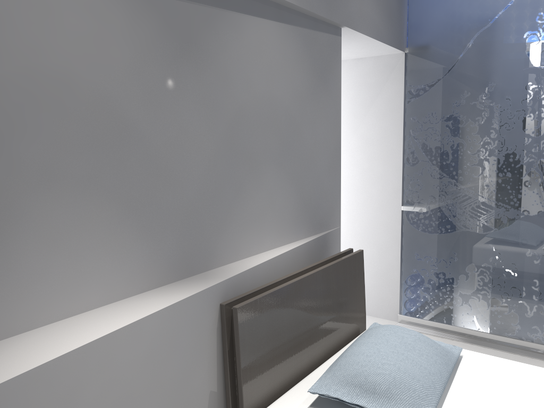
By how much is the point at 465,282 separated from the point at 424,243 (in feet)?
1.25

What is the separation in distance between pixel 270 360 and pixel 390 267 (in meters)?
2.01

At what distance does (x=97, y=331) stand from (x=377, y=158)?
8.86 feet

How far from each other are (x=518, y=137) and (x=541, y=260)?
787 mm

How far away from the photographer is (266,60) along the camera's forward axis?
2.04 metres

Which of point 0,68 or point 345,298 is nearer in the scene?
point 0,68

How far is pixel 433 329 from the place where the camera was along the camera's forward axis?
3.43m

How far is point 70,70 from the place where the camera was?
4.33 feet

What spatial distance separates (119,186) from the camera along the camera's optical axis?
1476 millimetres

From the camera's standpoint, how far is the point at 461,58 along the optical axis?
3.10 meters

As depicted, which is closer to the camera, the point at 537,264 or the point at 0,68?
the point at 0,68

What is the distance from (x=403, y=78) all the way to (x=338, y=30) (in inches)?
39.6

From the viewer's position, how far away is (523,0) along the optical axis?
2859 millimetres

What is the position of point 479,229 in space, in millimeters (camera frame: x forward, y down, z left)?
(3166, 170, -1394)

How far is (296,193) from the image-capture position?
2308 mm

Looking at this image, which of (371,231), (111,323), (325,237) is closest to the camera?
(111,323)

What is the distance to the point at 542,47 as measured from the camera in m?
2.83

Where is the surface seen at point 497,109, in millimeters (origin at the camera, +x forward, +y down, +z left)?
(3014, -603, -1443)

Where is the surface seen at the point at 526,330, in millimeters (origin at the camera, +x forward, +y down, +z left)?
(3067, 821, -1658)

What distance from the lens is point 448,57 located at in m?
3.15

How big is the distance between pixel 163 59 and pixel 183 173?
1.29 feet

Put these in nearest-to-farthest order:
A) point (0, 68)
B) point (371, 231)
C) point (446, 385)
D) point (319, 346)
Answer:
point (0, 68) → point (446, 385) → point (319, 346) → point (371, 231)

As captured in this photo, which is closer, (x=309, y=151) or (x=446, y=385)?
(x=446, y=385)
